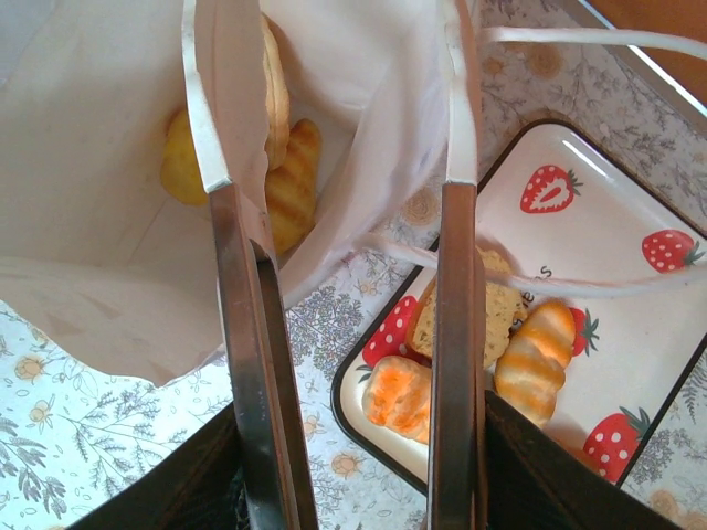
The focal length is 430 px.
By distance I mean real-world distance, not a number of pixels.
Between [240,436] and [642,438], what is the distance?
442mm

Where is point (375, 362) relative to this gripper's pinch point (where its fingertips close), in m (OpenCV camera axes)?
(0.015, 0.049, 0.278)

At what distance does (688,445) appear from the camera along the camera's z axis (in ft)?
1.34

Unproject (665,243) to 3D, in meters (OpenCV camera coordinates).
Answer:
(0.308, -0.025, 0.422)

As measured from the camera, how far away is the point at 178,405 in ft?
1.18

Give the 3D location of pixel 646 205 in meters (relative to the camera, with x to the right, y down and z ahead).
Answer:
(0.289, -0.063, 0.422)

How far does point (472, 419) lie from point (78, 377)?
37.9 centimetres

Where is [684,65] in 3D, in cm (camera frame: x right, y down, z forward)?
(34.7, -21.5, 45.0)

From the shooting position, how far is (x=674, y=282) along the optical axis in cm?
41.8

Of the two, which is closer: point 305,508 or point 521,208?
point 305,508

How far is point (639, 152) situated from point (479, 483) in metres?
0.47

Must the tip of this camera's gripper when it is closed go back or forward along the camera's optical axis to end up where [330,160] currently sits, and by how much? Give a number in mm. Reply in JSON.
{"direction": "forward", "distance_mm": 267}

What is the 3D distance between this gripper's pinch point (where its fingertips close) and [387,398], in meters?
0.25

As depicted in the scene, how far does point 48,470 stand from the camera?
0.34 meters

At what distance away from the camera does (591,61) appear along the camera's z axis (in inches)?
17.27

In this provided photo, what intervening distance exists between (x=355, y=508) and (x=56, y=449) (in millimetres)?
251

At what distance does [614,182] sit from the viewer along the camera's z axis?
0.42 meters

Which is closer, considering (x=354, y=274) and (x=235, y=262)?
(x=235, y=262)

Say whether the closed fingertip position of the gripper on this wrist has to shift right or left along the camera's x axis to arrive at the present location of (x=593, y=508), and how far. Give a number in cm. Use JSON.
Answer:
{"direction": "right", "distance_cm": 2.7}

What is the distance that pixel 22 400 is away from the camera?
347 mm

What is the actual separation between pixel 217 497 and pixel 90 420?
0.36 metres

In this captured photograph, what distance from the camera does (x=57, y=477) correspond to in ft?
1.13

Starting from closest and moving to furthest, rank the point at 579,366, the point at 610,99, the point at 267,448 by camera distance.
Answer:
the point at 267,448 < the point at 579,366 < the point at 610,99

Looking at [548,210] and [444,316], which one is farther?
[548,210]

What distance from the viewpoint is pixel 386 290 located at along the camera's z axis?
390mm

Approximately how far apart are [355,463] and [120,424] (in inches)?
7.84

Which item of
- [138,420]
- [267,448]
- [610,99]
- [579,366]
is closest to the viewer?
[267,448]
